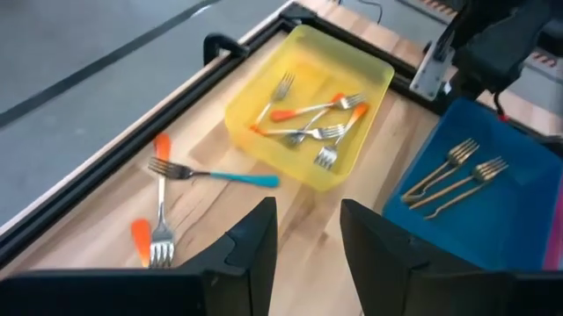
how much left or right till im lined up with the teal-handled fork at (x=215, y=176)
10.5 cm to the left
what is distance of the teal-handled fork at (x=215, y=176) to the camera
around 39.7 cm
